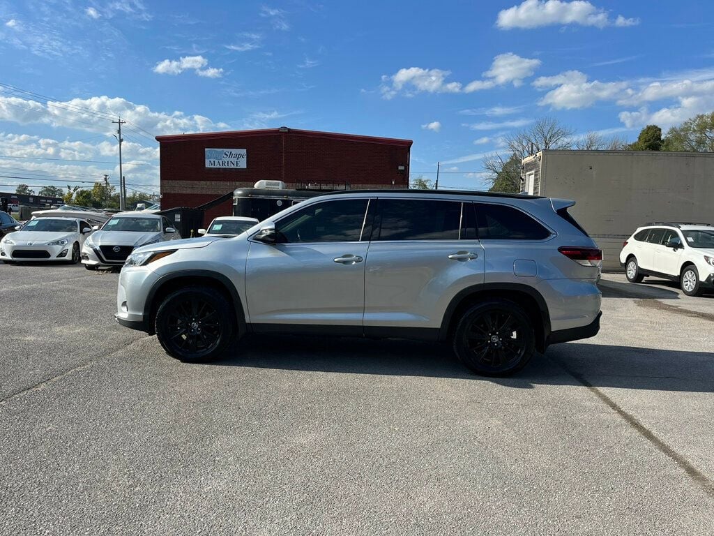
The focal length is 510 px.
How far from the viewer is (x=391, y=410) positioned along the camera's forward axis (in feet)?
13.4

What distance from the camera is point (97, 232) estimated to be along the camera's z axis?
44.5ft

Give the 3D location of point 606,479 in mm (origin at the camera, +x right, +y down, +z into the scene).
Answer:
(1525, 1290, 3094)

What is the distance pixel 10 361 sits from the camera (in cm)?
505

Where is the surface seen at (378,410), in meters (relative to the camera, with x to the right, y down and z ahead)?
(0.17, 1.15, 4.07)

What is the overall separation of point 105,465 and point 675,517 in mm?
3243

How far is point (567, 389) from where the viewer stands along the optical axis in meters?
4.76

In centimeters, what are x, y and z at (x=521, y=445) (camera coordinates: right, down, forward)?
(115, 124, 352)

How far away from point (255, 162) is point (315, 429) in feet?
97.4

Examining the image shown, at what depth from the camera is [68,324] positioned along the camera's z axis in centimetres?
679

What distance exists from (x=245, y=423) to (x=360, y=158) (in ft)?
93.3

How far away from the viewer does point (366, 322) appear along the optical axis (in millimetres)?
5035

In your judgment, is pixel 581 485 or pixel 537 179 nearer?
pixel 581 485

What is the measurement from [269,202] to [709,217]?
13518mm

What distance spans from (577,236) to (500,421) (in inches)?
84.7

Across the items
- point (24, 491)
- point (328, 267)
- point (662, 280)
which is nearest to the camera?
point (24, 491)

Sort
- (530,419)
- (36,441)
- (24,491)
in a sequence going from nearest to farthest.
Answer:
(24,491)
(36,441)
(530,419)

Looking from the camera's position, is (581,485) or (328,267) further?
(328,267)

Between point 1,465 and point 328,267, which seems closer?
point 1,465

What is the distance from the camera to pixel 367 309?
5.05 m

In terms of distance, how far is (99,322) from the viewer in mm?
6957

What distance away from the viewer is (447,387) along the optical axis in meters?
4.70

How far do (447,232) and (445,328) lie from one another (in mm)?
966
